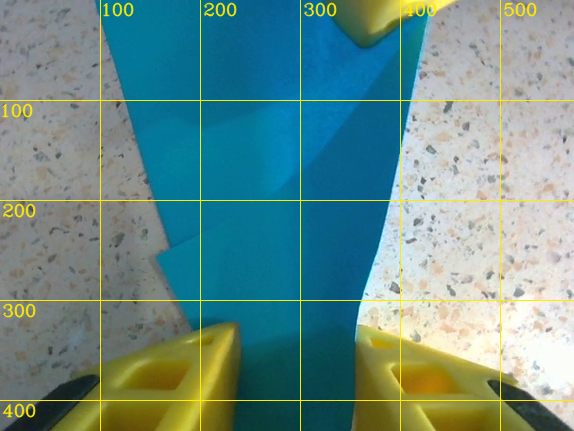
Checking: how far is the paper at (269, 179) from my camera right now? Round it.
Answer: 4 inches
